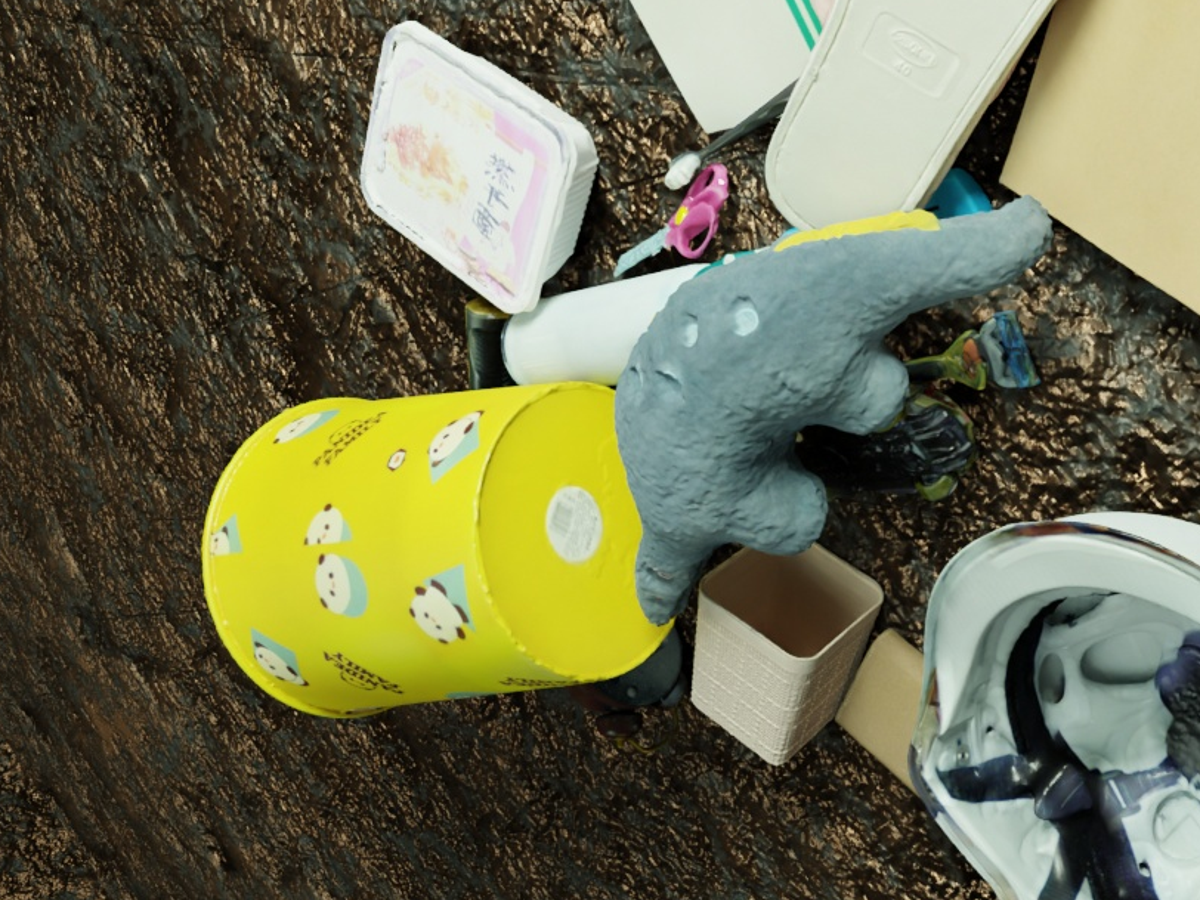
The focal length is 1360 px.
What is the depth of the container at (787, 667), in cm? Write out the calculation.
Edges: (780, 556), (780, 765)
True size ≈ 13.3 cm
Size in the image = 765 - 556 = 209 px
Distance from the camera = focal length · true size / size in the image = 1360 · 13.3 / 209 = 86.5 cm
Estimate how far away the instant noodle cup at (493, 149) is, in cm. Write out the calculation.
Edges: (371, 101), (576, 241)
True size ≈ 16.2 cm
Size in the image = √((576 - 371)² + (241 - 101)²) = 248 px
Distance from the camera = focal length · true size / size in the image = 1360 · 16.2 / 248 = 88.8 cm
